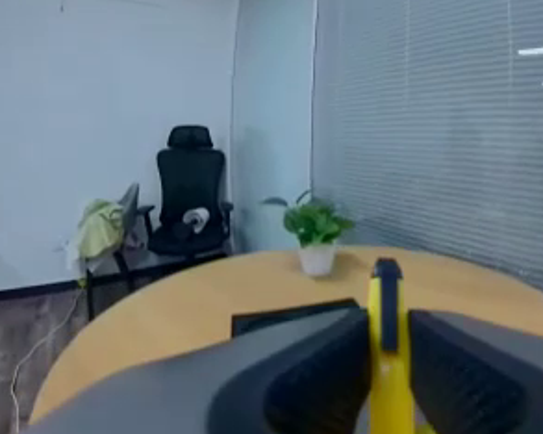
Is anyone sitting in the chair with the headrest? No, nobody is.
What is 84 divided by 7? It's 12.
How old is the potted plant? The photo can't show that.
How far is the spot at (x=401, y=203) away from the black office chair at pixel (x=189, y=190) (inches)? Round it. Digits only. 69
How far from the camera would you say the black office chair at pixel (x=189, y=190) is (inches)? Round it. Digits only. 90
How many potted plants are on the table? There is one potted plant on the table.
